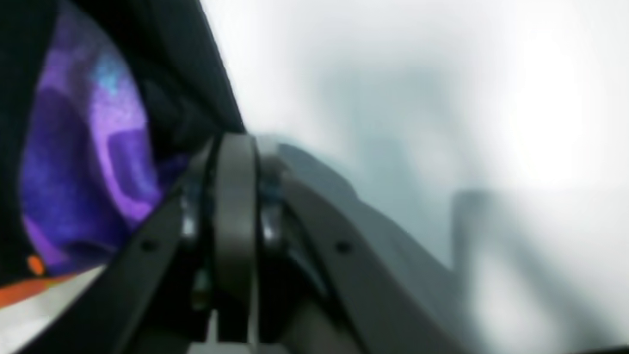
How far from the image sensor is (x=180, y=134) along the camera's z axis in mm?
113

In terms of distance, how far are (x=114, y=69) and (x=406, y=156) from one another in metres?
0.07

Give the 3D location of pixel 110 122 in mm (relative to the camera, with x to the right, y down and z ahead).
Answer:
(-52, -14, 115)

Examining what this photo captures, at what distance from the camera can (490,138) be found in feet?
0.36

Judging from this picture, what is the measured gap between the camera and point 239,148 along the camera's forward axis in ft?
0.34

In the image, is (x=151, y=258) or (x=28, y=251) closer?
(x=151, y=258)

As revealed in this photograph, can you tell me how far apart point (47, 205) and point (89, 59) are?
0.138 feet

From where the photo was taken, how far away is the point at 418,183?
113mm

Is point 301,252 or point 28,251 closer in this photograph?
point 301,252

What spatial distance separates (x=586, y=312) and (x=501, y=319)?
17 mm

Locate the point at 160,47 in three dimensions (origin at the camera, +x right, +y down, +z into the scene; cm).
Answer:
(-3.7, -3.1, 11.3)

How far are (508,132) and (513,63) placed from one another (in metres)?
0.01

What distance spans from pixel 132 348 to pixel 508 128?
87 mm

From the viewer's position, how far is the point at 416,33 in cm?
10.8

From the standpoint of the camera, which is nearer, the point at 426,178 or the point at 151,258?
the point at 151,258

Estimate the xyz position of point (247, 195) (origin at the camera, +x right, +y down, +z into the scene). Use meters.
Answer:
(-0.013, 0.004, 0.091)

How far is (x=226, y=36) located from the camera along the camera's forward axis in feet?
0.38

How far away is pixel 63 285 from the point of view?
0.436 ft

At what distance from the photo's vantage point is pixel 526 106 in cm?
10.6

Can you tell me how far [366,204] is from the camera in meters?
0.12

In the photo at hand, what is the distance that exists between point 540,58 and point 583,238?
0.127ft
